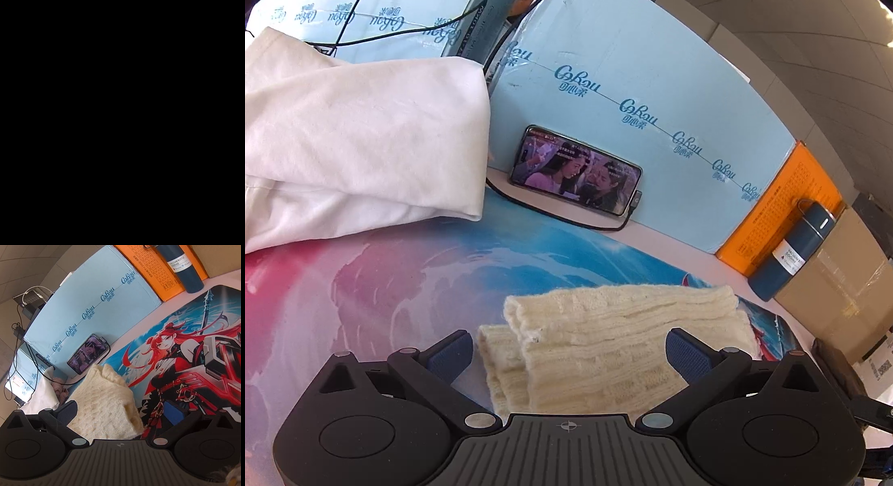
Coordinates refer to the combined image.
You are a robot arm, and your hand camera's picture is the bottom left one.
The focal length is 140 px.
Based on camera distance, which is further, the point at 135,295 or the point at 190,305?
the point at 135,295

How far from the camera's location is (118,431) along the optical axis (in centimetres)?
16.4

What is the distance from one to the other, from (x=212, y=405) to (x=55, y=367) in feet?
1.841

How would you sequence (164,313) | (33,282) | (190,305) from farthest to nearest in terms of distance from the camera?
1. (33,282)
2. (164,313)
3. (190,305)

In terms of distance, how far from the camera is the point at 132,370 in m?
0.301

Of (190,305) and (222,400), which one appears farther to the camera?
(190,305)

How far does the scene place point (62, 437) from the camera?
0.059 metres

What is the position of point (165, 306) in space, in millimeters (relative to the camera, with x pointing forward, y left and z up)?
(404, -143, 190)

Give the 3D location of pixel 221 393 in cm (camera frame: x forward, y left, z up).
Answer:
(13.1, -12.1, -3.3)

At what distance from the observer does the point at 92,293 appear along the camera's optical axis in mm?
398

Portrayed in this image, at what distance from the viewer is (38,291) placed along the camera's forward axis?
3398mm

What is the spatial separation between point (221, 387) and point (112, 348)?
38.0cm

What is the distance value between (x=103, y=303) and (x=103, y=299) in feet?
0.040

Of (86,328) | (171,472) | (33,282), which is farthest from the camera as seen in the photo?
(33,282)

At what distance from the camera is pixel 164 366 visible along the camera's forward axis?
0.238 meters

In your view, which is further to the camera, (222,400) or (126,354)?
(126,354)

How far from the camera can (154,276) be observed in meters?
0.374

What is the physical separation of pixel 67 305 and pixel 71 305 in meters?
0.016

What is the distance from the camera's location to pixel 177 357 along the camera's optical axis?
0.748 ft

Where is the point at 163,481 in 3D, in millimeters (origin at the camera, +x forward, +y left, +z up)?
(33, -15, -39)

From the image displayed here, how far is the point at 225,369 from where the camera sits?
0.472 feet

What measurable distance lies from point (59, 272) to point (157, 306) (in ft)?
13.806

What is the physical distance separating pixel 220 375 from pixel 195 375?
3.9 centimetres
